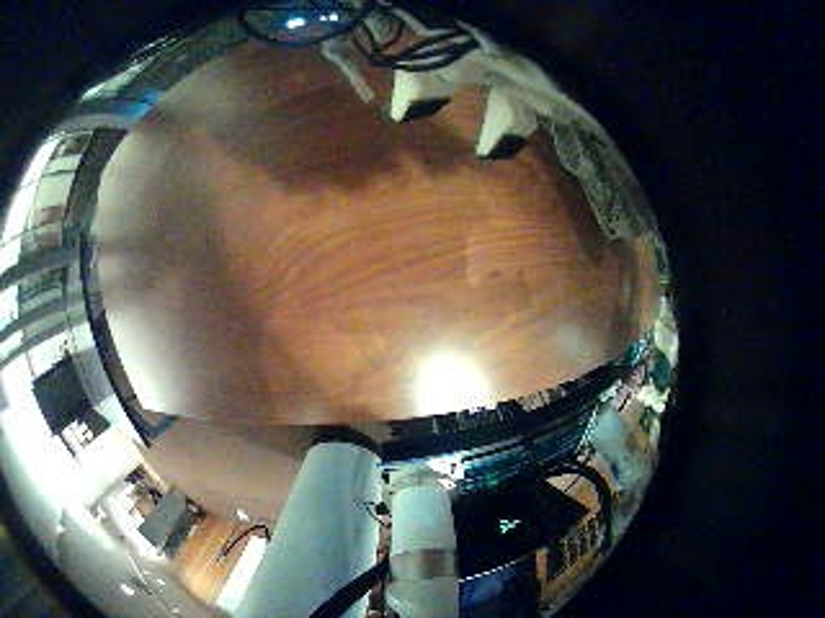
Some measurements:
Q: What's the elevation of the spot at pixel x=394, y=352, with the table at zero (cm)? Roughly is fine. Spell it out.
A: Zero centimetres
